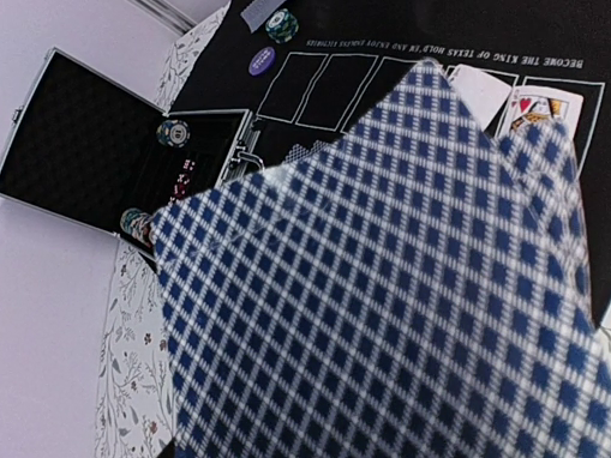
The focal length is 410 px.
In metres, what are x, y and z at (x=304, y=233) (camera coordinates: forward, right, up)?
(0.066, 0.000, -0.001)

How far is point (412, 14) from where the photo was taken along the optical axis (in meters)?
0.38

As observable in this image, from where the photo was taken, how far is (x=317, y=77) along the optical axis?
44.2 cm

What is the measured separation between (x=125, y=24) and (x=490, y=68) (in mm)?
697

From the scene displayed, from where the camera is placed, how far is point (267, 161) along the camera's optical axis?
447 mm

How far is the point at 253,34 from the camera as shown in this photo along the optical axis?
56.5 centimetres

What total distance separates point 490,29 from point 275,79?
27.0 centimetres

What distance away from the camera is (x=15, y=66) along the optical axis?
0.50 meters

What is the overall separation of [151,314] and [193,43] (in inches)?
20.06

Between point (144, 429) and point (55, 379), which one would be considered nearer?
point (144, 429)

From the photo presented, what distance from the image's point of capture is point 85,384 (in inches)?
21.13

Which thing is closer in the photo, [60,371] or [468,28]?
[468,28]

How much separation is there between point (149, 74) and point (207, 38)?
0.15 meters

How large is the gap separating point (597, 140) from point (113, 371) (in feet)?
2.06

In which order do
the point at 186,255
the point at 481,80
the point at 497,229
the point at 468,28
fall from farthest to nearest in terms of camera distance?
the point at 468,28 > the point at 481,80 > the point at 186,255 > the point at 497,229

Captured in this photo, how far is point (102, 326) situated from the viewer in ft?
1.91

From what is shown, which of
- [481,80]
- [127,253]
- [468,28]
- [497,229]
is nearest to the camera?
[497,229]

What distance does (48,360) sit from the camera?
1.635 ft

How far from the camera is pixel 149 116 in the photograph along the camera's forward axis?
1.863 ft

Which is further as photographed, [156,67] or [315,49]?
[156,67]

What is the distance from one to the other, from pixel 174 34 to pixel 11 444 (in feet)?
2.72

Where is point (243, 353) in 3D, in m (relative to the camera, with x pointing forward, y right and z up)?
(0.061, -0.010, -0.019)

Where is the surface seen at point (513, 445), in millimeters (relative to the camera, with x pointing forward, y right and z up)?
(40, 25, -26)
